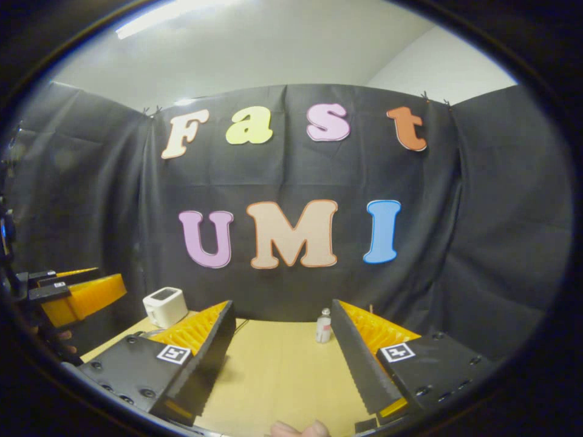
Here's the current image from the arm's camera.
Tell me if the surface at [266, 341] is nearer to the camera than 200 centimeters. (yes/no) Yes
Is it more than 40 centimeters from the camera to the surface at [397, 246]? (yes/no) Yes
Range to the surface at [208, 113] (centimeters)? Roughly 81.3 centimeters.
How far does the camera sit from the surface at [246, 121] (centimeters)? I'd estimate 79.8 centimeters.
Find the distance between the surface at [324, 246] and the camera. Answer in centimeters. I'd say 77.8 centimeters.
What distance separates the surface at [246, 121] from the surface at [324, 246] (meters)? About 0.735 meters apart.
